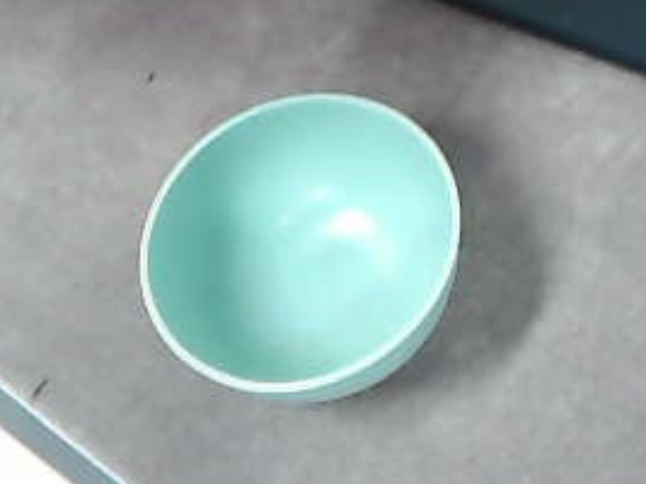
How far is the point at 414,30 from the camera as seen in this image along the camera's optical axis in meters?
0.492

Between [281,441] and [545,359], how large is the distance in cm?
10.2

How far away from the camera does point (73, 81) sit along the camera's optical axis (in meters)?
0.530

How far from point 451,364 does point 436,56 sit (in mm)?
144

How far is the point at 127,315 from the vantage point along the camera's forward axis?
461mm

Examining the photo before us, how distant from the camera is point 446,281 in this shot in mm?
369

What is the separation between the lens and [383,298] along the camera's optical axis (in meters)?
0.429

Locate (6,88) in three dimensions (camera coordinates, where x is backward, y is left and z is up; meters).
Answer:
(-0.539, 0.160, 0.077)

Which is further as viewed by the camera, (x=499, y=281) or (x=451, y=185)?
(x=499, y=281)

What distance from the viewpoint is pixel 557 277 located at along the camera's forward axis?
421 millimetres

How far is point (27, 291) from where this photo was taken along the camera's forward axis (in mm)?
478

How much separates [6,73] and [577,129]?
285 mm

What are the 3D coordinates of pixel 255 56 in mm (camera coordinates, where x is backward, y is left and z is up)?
(-508, 32, 87)

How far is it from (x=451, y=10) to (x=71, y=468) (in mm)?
257

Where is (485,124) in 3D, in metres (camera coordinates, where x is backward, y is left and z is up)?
(-0.460, -0.068, 0.050)

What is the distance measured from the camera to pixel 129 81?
0.521 m

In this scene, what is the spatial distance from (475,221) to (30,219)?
0.204m

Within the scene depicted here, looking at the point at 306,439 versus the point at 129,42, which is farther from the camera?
the point at 129,42

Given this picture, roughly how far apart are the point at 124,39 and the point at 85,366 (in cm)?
17.2

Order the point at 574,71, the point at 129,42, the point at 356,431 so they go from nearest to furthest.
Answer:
the point at 356,431
the point at 574,71
the point at 129,42

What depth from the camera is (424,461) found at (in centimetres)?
40.1

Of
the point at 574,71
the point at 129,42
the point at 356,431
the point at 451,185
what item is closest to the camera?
the point at 451,185
